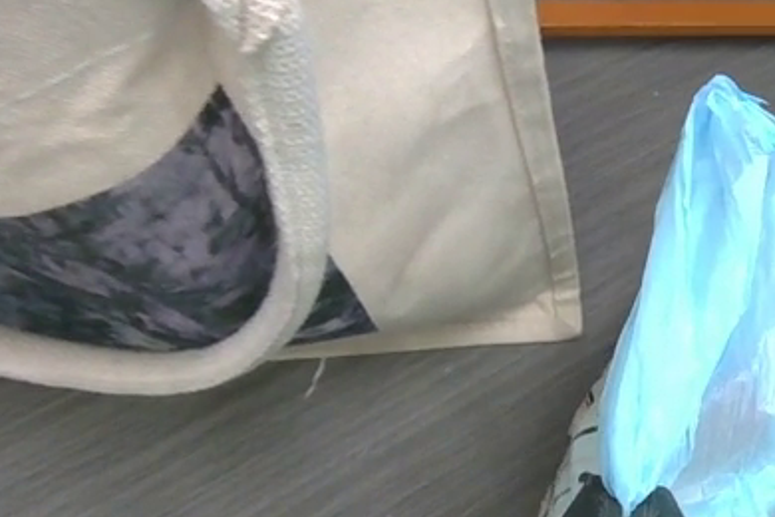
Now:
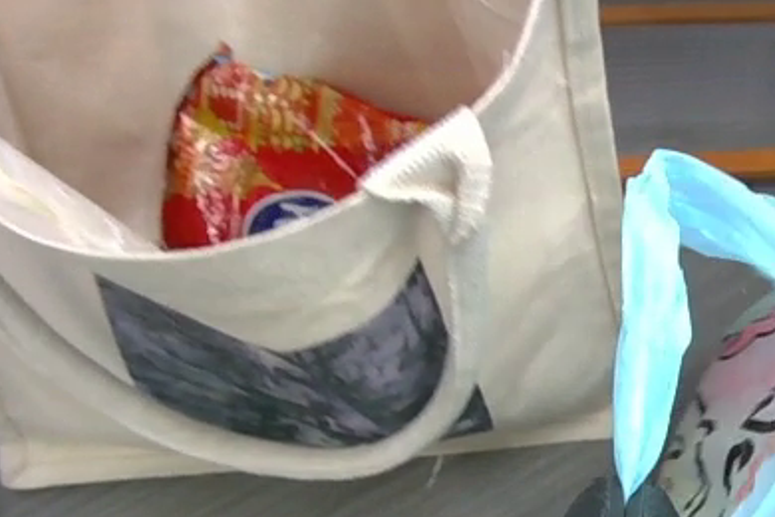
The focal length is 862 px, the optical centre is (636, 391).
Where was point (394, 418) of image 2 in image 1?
[220, 317]
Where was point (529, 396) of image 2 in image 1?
[422, 290]
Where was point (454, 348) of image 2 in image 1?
[282, 222]
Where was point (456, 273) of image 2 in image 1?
[263, 104]
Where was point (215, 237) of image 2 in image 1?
hidden
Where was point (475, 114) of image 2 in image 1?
out of view
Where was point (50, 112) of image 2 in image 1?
out of view
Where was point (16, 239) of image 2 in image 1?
out of view
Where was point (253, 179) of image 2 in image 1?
out of view
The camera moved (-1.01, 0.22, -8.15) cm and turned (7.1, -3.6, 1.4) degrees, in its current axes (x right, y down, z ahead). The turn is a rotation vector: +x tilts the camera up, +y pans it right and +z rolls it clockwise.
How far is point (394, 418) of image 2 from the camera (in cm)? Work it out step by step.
In image 1: (220, 317)
Lens distortion: small
Without the rotation = (220, 317) rotated by (-7.1, 3.6, -1.4) degrees = (285, 434)
Parallax in x = 285 - 394 = -109 px
Pixels from centre = 285 - 636 = -351 px
Depth = (focal length * move right - pixels from centre * move ahead) / parallax = (862 * (-1.01) - (-351) * (-8.15)) / (-109) = (-870.62 - 2860.65) / (-109) = -3731.27 / (-109) = 34.2 cm
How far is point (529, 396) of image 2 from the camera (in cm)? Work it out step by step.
In image 1: (422, 290)
Lens distortion: small
Without the rotation = (422, 290) rotated by (-7.1, 3.6, -1.4) degrees = (479, 402)
Parallax in x = 479 - 529 = -50 px
Pixels from centre = 479 - 636 = -157 px
Depth = (focal length * move right - pixels from centre * move ahead) / parallax = (862 * (-1.01) - (-157) * (-8.15)) / (-50) = (-870.62 - 1279.55) / (-50) = -2150.17 / (-50) = 43.0 cm
